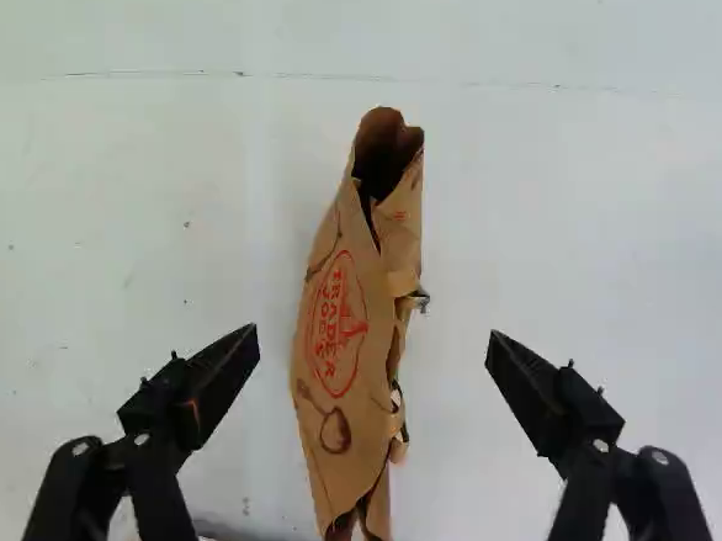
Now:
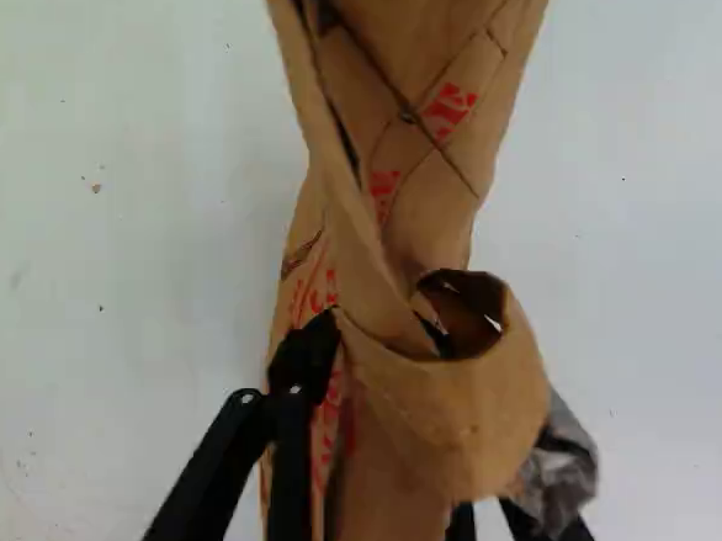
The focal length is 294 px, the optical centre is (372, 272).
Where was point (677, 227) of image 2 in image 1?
[569, 249]
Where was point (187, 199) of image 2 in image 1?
[246, 231]
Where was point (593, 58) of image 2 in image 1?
[506, 141]
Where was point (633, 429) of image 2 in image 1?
hidden
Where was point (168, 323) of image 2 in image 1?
[230, 312]
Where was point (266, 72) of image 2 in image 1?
[298, 153]
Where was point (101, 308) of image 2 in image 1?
[185, 301]
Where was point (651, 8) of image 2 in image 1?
[547, 105]
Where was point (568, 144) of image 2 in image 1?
[491, 196]
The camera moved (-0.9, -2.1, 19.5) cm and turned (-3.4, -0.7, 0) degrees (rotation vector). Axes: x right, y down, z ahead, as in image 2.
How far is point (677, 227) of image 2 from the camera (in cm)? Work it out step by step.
In image 1: (569, 249)
Lens distortion: too large to triangulate
Estimated depth ≈ 39.5 cm
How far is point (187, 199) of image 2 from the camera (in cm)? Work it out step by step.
In image 1: (246, 231)
Lens distortion: small
Corrected for the turn = (246, 231) rotated by (3.4, 0.7, 0) degrees = (249, 213)
Shift in x = 249 − 187 = 62 px
Pixels from centre = 249 − 372 = -123 px
Depth = (focal length × move right − pixels from centre × move ahead) / shift = (294 × (-0.9) − (-123) × 19.5) / 62 = (-264.6 − (-2398.5)) / 62 = 2133.9 / 62 = 34.4 cm
